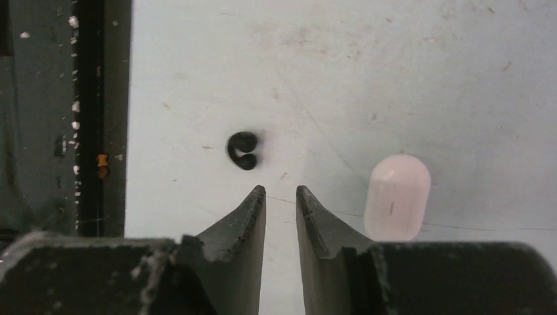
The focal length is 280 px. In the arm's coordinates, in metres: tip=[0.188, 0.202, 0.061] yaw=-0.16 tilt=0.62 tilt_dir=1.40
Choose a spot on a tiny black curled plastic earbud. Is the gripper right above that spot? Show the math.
Tiny black curled plastic earbud: pixel (242, 141)
Going straight down, the gripper lands at: (279, 162)
Error right in the picture ≈ -0.025 m
Error up in the picture ≈ 0.017 m
Picture right, in the arm's axes = (cos(yaw), sin(yaw)) = (cos(-0.16), sin(-0.16)) = (0.987, -0.159)
Picture up, in the arm's axes = (-sin(yaw), cos(yaw)) = (0.159, 0.987)
Move = error right × picture right + error up × picture up = -0.025 × (0.987, -0.159) + 0.017 × (0.159, 0.987) = (-0.022, 0.021) m
Target = tip + move = (0.188, 0.202) + (-0.022, 0.021) = (0.166, 0.223) m
Length of the move = √((-0.022)² + 0.021²) = 0.030 m
Lined up (within 0.02 m)? 0.030 ≥ 0.02, so no
